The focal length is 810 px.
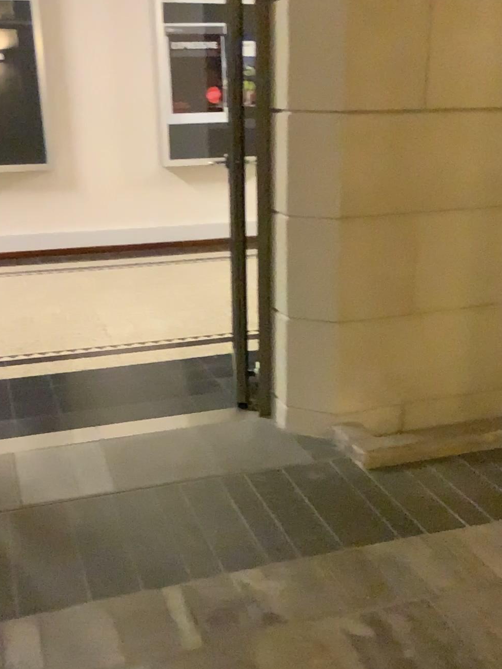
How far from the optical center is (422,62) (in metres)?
3.06

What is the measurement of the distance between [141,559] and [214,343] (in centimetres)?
226

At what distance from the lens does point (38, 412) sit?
3.71 meters

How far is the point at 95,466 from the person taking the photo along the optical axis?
3162 mm

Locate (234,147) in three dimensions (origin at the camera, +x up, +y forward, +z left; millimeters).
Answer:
(781, 3462, 70)

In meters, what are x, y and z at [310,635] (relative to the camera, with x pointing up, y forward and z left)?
(-0.82, 2.18, -0.16)

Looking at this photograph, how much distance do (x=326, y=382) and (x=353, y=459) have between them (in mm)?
344

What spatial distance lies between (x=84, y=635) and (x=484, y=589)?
1.17 m

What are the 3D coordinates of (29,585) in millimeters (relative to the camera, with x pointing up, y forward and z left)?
(-752, 2409, 660)

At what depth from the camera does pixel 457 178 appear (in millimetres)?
3256

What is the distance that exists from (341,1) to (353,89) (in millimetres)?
297

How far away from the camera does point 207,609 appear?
230 cm

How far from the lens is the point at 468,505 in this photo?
2.87 meters

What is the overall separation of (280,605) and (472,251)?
1755 mm

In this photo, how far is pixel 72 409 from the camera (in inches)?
148

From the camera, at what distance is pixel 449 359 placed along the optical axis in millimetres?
3491

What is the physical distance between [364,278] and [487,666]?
63.7 inches

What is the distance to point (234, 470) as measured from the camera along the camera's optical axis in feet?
10.2
